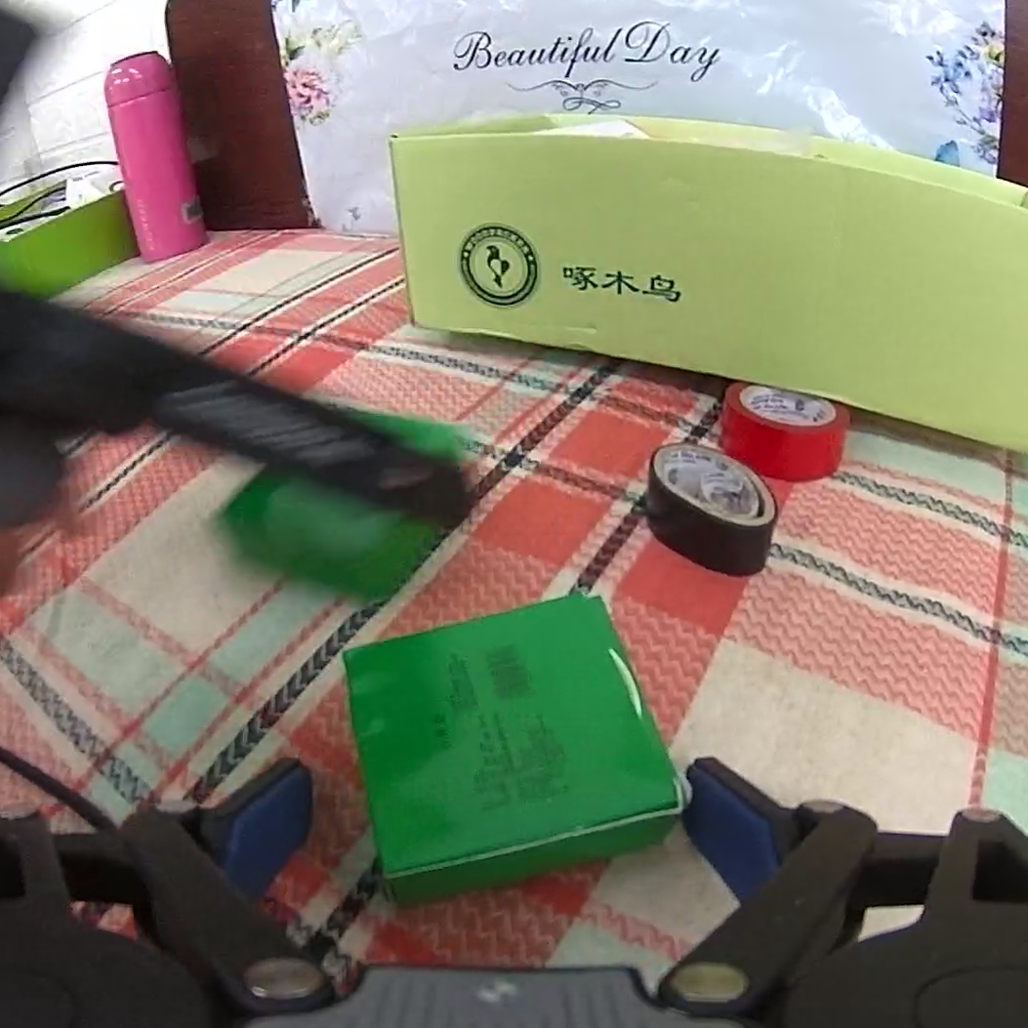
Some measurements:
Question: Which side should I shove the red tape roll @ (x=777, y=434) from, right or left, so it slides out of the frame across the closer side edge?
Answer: left

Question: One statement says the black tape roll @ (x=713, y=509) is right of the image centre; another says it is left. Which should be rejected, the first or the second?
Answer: the second

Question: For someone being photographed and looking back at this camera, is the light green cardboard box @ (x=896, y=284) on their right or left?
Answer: left

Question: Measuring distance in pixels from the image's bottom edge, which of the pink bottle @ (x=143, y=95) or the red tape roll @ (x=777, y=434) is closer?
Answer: the red tape roll

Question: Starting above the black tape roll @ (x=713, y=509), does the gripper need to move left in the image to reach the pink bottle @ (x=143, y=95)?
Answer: yes

